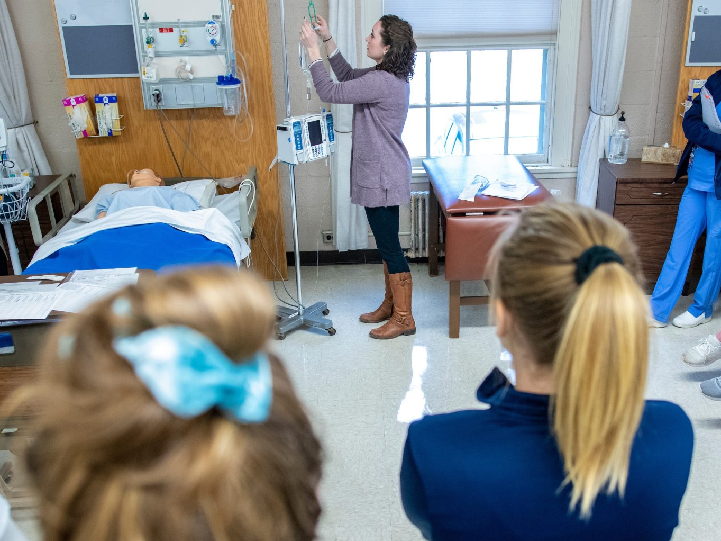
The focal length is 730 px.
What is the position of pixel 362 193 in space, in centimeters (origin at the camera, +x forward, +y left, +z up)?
(372, -1, 38)

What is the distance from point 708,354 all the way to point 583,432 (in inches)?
113

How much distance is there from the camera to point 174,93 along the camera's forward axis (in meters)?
4.12

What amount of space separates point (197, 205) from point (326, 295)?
41.8 inches

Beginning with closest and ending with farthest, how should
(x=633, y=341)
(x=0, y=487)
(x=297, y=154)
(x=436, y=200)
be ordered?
(x=633, y=341) → (x=0, y=487) → (x=297, y=154) → (x=436, y=200)

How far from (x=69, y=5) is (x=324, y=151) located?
5.14 feet

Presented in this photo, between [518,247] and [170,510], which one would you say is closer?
[170,510]

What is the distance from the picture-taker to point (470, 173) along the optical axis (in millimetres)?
4235

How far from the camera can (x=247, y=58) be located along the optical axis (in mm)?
4133

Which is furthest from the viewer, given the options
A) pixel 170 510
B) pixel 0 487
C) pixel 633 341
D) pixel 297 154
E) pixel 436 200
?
pixel 436 200

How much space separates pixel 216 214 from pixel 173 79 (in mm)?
964

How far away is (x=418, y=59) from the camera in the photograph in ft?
15.2

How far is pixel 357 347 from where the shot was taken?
12.6 feet

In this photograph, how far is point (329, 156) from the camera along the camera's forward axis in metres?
4.52

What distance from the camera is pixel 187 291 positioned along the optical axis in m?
0.60

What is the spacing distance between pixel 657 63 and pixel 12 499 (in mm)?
4169

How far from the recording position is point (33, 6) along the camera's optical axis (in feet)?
14.4

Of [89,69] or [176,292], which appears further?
[89,69]

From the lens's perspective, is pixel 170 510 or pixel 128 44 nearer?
pixel 170 510

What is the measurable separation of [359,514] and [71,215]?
2816 mm

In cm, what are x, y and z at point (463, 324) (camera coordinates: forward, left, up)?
(407, -58, -31)

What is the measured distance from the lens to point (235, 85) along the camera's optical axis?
3.98 meters

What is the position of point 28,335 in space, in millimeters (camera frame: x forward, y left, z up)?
(2522, 1114, -224)
